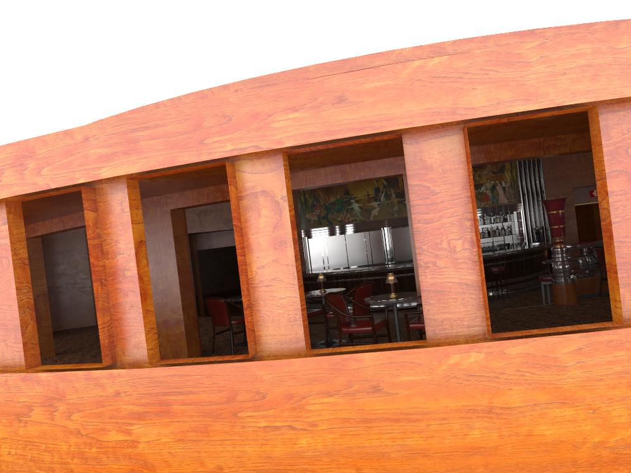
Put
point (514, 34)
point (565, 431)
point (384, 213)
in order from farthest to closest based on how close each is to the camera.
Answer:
point (384, 213) → point (514, 34) → point (565, 431)

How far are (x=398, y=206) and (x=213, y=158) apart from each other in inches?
481

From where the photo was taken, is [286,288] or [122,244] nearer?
[286,288]

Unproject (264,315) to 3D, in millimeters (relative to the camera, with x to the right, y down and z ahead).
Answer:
(-382, 590, 4144)

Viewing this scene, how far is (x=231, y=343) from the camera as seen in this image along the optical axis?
25.3ft

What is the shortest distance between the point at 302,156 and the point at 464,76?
214 centimetres

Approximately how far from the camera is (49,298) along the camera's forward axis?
45.5ft

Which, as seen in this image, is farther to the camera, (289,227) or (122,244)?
(122,244)

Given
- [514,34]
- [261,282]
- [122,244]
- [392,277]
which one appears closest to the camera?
[261,282]

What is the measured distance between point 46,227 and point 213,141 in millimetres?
5930

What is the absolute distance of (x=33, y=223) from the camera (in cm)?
893

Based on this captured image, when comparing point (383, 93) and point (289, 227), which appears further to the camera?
point (289, 227)

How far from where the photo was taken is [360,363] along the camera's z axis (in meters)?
3.78

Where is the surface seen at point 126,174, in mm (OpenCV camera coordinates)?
(-1505, -490, 4446)

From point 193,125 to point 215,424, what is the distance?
7.12 feet

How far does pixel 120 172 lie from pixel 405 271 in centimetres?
951

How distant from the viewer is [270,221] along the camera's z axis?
412 centimetres

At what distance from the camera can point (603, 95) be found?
11.7ft

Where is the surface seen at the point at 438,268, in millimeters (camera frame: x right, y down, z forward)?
(863, 224, 3893)

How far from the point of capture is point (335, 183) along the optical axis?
6.51 meters

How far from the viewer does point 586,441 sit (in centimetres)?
357

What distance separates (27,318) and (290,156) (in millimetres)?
2756

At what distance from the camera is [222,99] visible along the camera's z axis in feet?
13.0
